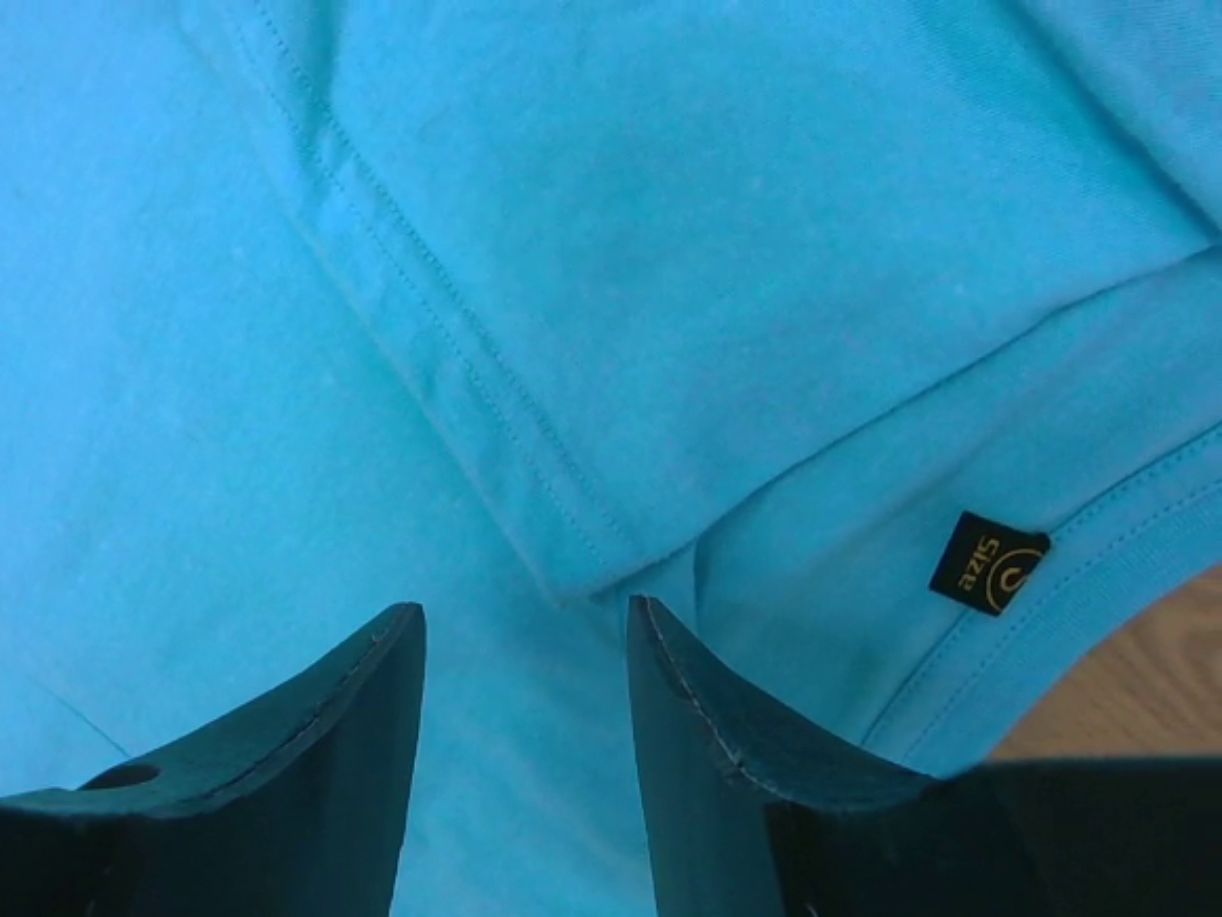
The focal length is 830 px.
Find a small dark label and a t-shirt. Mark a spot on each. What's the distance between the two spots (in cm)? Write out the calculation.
Small dark label: pixel (991, 558), depth ~ 15.1 cm
T-shirt: pixel (299, 316), depth ~ 17.5 cm
Difference in the image plane ~ 14.3 cm
Depth difference = 17.5 - 15.1 = 2.4 cm
Total distance = sqrt(difference in the image plane**2 + depth difference**2) = sqrt(14.3**2 + 2.4**2) = 14.5 cm
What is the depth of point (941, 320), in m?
0.14
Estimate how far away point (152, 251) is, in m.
0.18
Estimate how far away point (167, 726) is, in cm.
21.6
